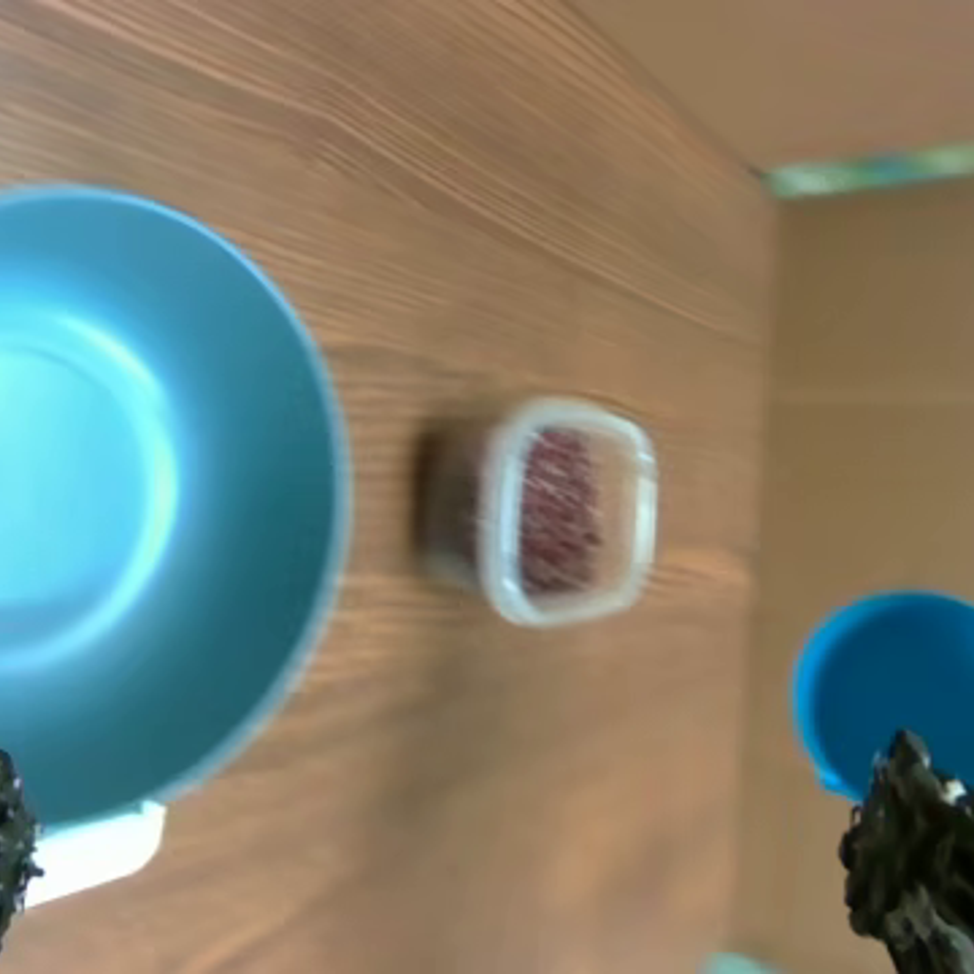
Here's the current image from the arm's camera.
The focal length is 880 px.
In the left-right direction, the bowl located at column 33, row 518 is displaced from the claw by 138 millimetres left.
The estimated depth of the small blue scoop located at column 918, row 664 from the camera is 354 millimetres.
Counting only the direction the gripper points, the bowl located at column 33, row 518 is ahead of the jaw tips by 180 millimetres.
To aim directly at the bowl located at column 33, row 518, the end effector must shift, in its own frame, down.
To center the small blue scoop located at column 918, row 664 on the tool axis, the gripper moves 185 millimetres right and 147 millimetres down.
